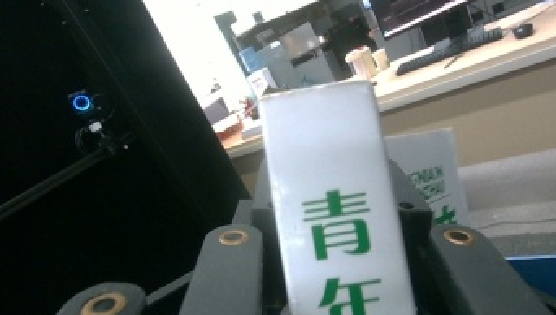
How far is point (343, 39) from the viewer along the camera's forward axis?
449.3 cm

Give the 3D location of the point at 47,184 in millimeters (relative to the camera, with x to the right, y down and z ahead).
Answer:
(-791, 92, 1243)

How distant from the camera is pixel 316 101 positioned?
7.4 centimetres

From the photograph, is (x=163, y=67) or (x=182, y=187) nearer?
(x=163, y=67)

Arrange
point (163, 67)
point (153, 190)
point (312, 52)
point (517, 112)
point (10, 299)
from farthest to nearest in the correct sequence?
1. point (312, 52)
2. point (153, 190)
3. point (163, 67)
4. point (517, 112)
5. point (10, 299)

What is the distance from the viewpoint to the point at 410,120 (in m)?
1.397

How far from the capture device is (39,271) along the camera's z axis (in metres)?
1.176

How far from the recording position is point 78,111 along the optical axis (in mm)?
1349

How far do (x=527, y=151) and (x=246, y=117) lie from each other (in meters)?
1.464

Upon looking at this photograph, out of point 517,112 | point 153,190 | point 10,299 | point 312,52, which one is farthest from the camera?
point 312,52

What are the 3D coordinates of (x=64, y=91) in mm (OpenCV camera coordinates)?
(-802, -248, 1353)

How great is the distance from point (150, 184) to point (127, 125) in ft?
0.865

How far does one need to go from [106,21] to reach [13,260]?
88.6cm

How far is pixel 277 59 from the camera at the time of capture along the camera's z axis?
4892 millimetres

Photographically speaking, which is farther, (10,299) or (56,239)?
(56,239)

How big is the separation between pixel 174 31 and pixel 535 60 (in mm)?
3976

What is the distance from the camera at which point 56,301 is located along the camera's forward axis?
46.93 inches

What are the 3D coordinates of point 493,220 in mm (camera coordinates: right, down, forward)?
(950, 276, 1512)

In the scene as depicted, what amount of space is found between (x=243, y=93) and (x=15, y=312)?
4116mm

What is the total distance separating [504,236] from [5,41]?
2.003 meters

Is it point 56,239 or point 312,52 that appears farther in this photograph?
point 312,52

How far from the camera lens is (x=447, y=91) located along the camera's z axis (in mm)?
1279

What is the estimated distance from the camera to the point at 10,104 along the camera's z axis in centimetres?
121.5
